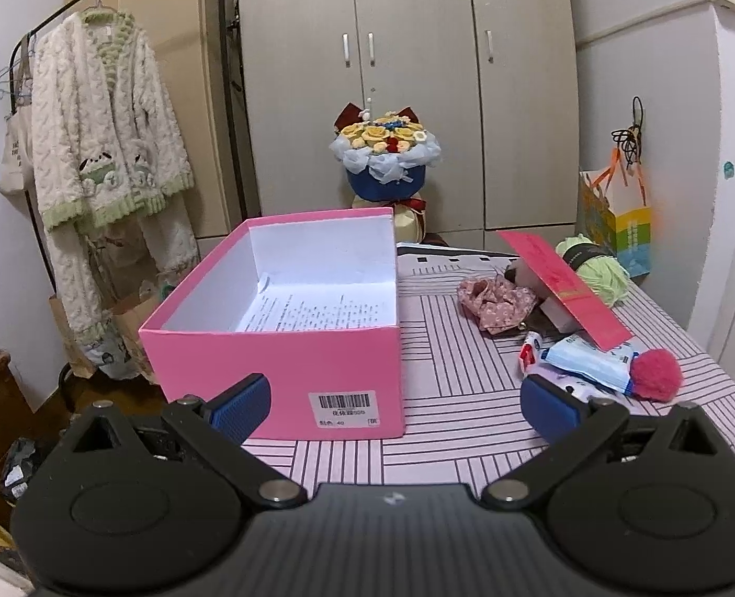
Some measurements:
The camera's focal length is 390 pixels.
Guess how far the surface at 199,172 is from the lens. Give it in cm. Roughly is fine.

123 cm

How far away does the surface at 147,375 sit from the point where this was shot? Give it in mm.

1145 mm

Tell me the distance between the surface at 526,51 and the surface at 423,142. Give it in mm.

529 mm

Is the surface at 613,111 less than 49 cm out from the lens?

no

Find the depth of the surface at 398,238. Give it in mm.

1003 mm

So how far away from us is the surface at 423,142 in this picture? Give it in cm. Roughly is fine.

87 cm

